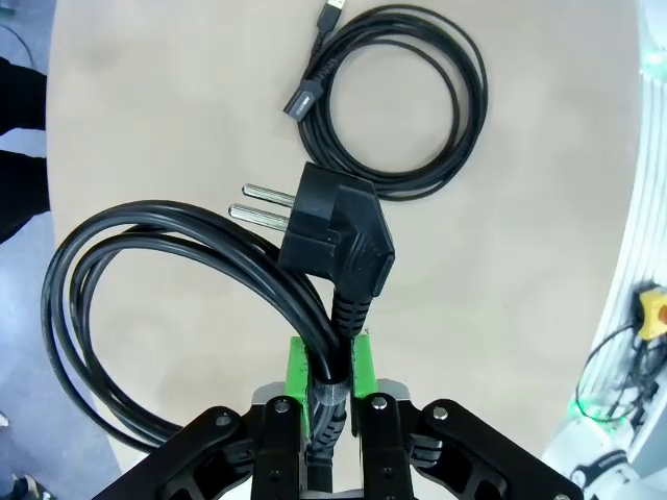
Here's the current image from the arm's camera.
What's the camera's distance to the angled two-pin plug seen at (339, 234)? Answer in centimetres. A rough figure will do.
11 cm
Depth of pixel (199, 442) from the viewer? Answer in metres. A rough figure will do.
0.09 m
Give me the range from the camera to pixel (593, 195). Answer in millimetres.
313 mm
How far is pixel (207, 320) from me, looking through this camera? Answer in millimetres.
338 mm
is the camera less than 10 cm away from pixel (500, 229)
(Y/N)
N
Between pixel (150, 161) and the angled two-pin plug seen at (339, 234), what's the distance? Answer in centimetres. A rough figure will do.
25 cm
